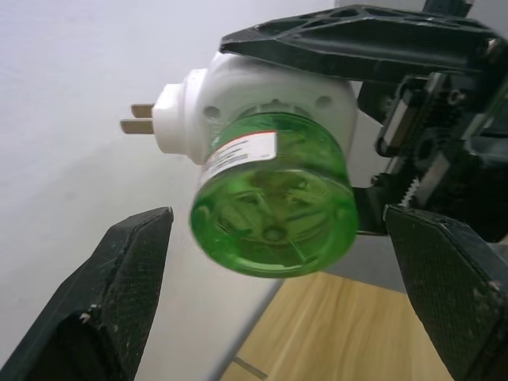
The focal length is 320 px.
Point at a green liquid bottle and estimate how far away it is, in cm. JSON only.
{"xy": [274, 210], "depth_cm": 8.8}
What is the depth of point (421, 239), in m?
0.08
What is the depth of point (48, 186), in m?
0.16
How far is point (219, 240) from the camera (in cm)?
9.6
